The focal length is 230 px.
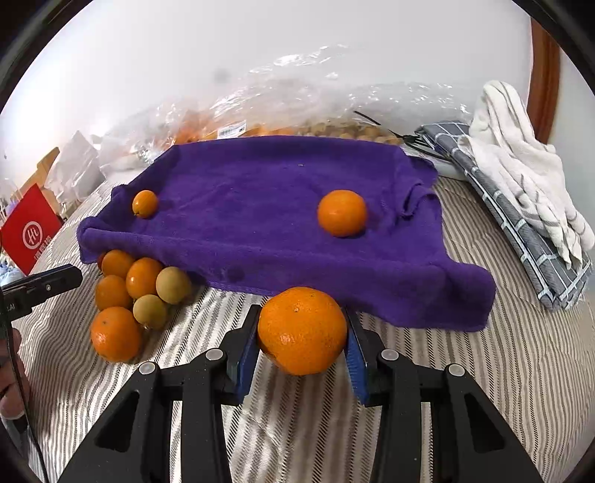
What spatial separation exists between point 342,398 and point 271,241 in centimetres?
12.7

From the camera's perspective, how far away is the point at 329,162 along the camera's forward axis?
0.268 metres

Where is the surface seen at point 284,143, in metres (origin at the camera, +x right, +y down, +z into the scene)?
(-0.022, -0.142, 0.275)

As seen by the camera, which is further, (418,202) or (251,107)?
(251,107)

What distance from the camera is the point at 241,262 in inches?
5.36

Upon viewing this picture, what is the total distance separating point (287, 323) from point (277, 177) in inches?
7.99

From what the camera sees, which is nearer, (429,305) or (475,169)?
(429,305)

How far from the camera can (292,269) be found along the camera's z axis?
0.132 metres

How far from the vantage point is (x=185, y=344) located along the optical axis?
12.8 cm

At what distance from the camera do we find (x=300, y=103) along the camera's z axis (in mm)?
314

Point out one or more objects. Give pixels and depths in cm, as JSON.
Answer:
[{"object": "large orange", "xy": [302, 330], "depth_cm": 8.9}, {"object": "purple towel", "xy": [260, 223], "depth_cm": 20.0}]

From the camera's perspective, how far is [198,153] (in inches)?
11.40

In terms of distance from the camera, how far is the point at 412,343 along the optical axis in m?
0.124

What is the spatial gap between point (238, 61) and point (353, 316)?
464 mm

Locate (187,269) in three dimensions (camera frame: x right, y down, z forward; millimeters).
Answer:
(-82, 12, 150)

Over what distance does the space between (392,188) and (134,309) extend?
0.251 meters

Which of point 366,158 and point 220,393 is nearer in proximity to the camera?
point 220,393

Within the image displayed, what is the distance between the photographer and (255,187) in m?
0.243
